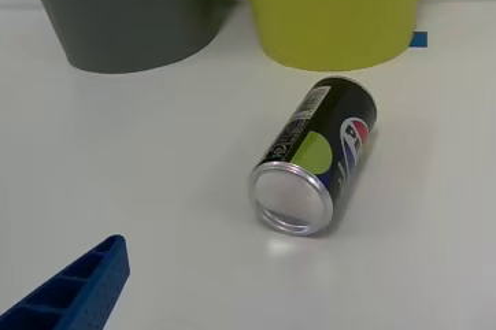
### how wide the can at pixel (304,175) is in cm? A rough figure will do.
5 centimeters

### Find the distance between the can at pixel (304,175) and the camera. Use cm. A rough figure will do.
29 centimeters

